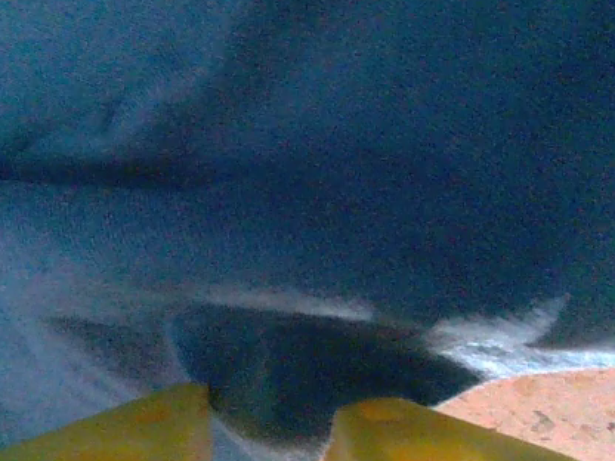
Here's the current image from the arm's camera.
distance camera the blue cloth @ (x=299, y=30)
Reply in plain English. Answer: The blue cloth @ (x=299, y=30) is at a depth of 8.7 centimetres.
distance camera the spot at (x=175, y=353)
Reply in plain English. Answer: The spot at (x=175, y=353) is at a depth of 10.4 centimetres.
distance camera the spot at (x=101, y=48)
Reply in plain English. Answer: The spot at (x=101, y=48) is at a depth of 10.7 centimetres.
